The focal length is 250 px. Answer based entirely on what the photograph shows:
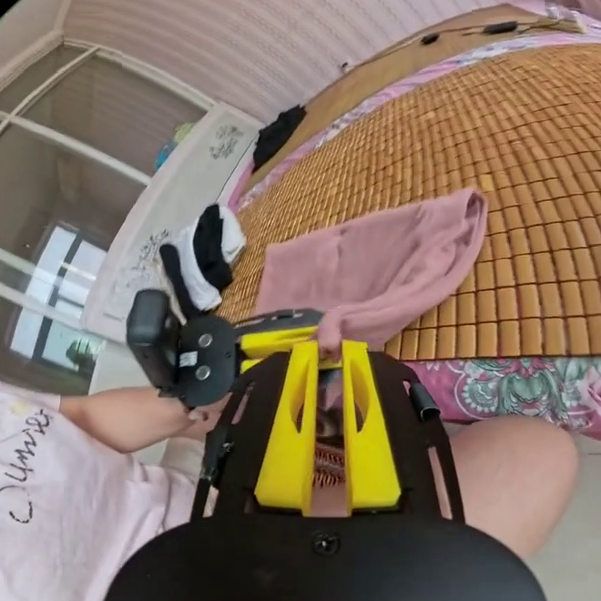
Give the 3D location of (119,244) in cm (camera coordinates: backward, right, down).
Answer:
(-122.8, -99.7, -33.8)

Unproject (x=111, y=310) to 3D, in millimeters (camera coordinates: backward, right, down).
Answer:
(-1154, -993, 14)

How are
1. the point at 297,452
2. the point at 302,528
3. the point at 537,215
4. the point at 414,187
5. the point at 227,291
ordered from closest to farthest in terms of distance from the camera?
the point at 302,528
the point at 297,452
the point at 537,215
the point at 414,187
the point at 227,291

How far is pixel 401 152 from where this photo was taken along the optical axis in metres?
0.505

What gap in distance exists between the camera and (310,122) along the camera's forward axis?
48.66 inches

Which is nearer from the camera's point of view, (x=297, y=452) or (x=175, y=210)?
(x=297, y=452)

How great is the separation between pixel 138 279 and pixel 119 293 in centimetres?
12.9

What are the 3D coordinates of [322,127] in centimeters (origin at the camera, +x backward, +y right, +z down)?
(-102.3, 7.9, -77.9)

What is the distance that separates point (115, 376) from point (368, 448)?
5.228 ft

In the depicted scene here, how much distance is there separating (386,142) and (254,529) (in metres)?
0.730

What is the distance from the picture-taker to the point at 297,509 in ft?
0.162

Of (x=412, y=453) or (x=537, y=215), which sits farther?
(x=537, y=215)

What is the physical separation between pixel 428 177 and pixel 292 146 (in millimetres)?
1031

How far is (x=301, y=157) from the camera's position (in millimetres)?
996

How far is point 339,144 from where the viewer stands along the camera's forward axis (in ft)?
2.584

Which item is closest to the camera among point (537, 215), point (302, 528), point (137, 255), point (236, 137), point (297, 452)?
point (302, 528)

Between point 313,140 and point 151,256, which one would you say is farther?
point 151,256

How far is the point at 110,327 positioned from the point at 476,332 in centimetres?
149.3

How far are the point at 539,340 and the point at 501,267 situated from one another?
0.101 m

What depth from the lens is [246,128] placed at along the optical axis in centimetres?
173.4

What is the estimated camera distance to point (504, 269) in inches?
9.54

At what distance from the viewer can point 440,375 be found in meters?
0.260

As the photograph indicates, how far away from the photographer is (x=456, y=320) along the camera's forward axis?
0.876 ft
